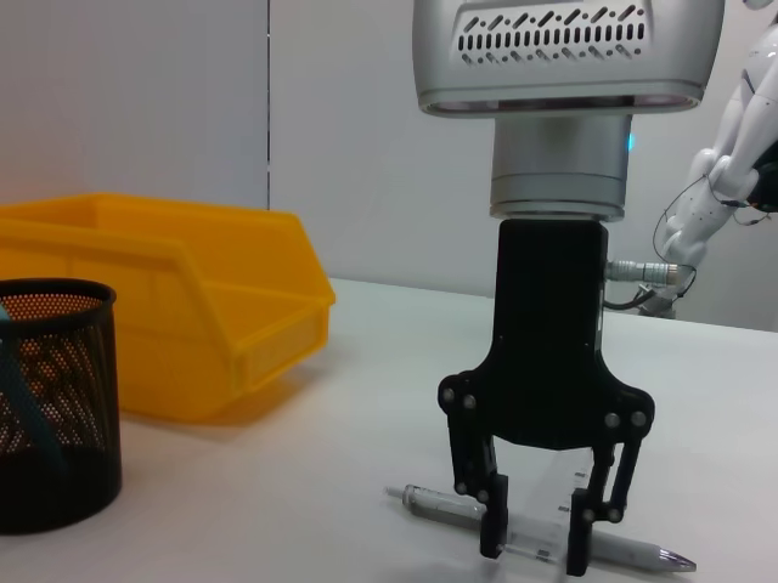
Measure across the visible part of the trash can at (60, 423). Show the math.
Physical size ≈ 12.7 cm
Opposite edges: (60, 279), (60, 526)
Apparent size = 526 - 279 = 247 px
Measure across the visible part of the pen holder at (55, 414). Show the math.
Physical size ≈ 12.8 cm
Opposite edges: (60, 278), (60, 527)
Apparent size = 527 - 278 = 249 px
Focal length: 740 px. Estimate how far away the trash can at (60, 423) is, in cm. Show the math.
Depth = focal length * physical size / apparent size = 740 * 12.7 / 247 = 38.0 cm
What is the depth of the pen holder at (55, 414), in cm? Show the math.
Depth = focal length * physical size / apparent size = 740 * 12.8 / 249 = 38.0 cm
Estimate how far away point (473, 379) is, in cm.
29.1
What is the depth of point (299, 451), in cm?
44.4
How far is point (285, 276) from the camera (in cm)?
55.8
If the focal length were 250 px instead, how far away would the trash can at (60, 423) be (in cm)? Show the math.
Depth = focal length * physical size / apparent size = 250 * 12.7 / 247 = 12.9 cm
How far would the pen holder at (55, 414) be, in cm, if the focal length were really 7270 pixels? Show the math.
Depth = focal length * physical size / apparent size = 7270 * 12.8 / 249 = 373.7 cm
